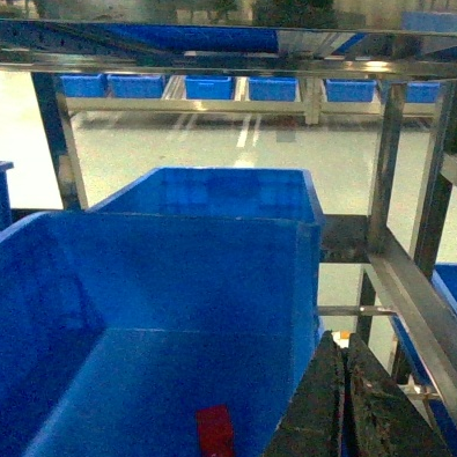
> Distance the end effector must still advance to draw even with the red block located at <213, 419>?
Only counting the approach direction, the red block located at <213, 419> is forward of the fingertip plane by 213 mm.
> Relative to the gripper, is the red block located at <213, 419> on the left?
yep
